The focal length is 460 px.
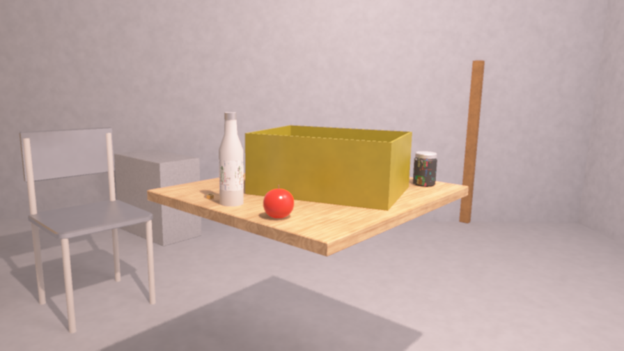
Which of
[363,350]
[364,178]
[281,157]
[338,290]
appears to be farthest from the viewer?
[338,290]

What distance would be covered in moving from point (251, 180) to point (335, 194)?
0.795ft

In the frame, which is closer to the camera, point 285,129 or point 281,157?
point 281,157

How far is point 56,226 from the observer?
2010 millimetres

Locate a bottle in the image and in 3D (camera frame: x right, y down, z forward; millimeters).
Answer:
[230, 164], at (-199, -26, 1129)

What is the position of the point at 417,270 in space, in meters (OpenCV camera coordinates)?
(0.637, 0.574, 2.785)

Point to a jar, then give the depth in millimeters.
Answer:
(425, 169), 1401 millimeters

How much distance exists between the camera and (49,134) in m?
2.20

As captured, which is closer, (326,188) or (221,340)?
(326,188)

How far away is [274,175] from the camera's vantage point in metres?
1.24

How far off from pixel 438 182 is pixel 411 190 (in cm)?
16.2

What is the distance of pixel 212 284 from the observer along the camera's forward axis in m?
2.54

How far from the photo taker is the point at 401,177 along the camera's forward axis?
4.181ft

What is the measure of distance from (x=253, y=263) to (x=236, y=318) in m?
0.68

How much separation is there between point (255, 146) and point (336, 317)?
4.113 ft

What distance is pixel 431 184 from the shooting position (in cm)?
141.2

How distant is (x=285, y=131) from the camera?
148.5 centimetres

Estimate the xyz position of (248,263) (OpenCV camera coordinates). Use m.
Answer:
(-0.392, 0.542, 2.841)

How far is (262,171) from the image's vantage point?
4.095 ft
